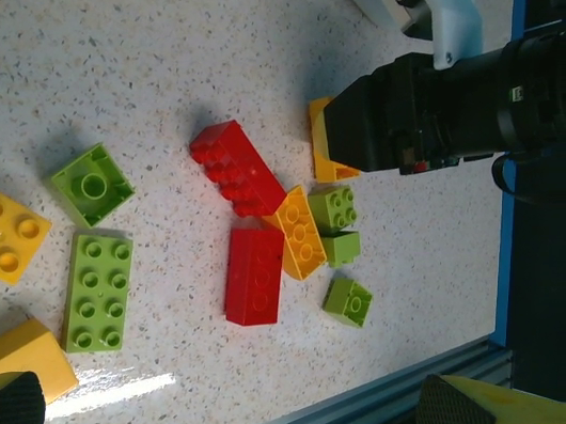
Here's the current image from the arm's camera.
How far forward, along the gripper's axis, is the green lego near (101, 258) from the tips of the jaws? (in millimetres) Around 128 millimetres
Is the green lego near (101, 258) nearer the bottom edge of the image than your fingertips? No
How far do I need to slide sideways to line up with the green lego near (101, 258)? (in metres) Left by 0.070 metres
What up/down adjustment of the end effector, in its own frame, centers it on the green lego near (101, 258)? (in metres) Down by 0.037 metres
